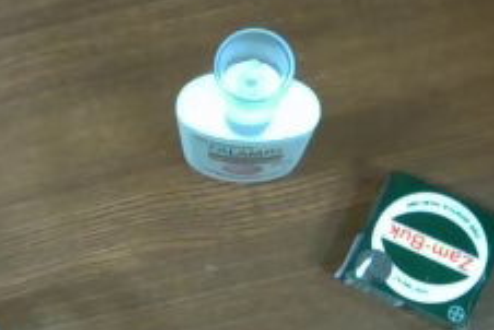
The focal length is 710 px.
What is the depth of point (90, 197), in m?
0.406
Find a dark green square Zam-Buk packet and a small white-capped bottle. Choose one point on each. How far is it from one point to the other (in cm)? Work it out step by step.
Dark green square Zam-Buk packet: at (425, 250), depth ≈ 35.7 cm
Small white-capped bottle: at (245, 108), depth ≈ 28.6 cm
Offset in the image plane ≈ 11.6 cm
Depth offset = 35.7 - 28.6 = 7.1 cm
Total distance = √(offset in the image plane² + depth offset²) = √(11.6² + 7.1²) = 13.6 cm
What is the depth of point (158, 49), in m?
0.419
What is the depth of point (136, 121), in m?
0.412
